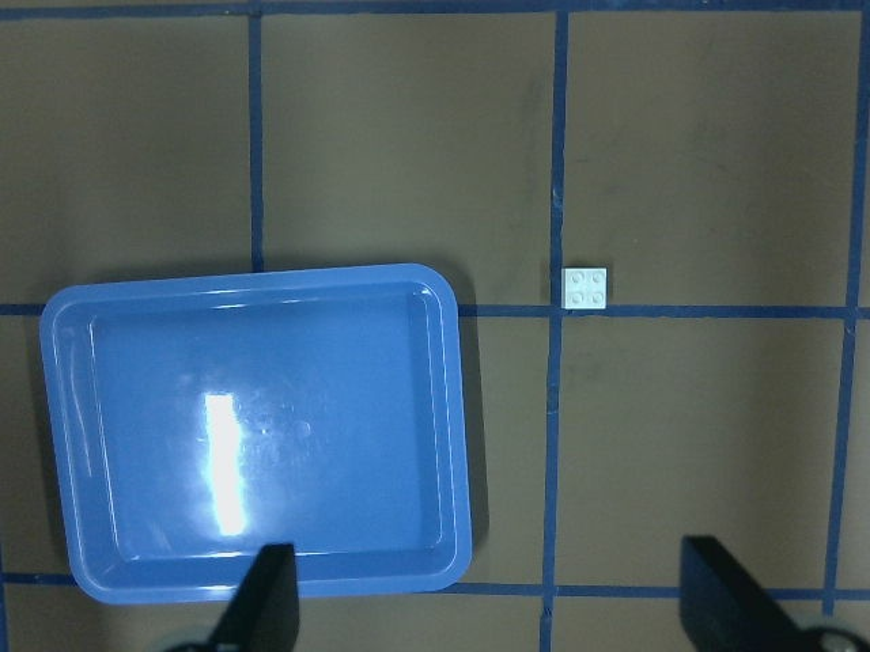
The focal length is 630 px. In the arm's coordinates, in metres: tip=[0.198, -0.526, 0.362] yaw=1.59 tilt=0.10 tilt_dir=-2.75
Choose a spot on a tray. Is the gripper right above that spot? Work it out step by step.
Tray: at (258, 433)
Spot straight below the gripper: (469, 385)
Offset right in the picture ~ -0.180 m
Offset up in the picture ~ -0.039 m
Picture right, in the arm's axes = (cos(yaw), sin(yaw)) = (cos(1.59), sin(1.59)) = (-0.019, 1.000)
Picture up, in the arm's axes = (-sin(yaw), cos(yaw)) = (-1.000, -0.019)
Move = offset right * picture right + offset up * picture up = -0.180 * (-0.019, 1.000) + (-0.039) * (-1.000, -0.019) = (0.042, -0.179) m
Target = tip + move = (0.198, -0.526) + (0.042, -0.179) = (0.240, -0.705) m
Distance to move = sqrt(0.042**2 + (-0.179)**2) = 0.184 m
Lined up (within 0.02 m)? 0.184 >= 0.02, so no
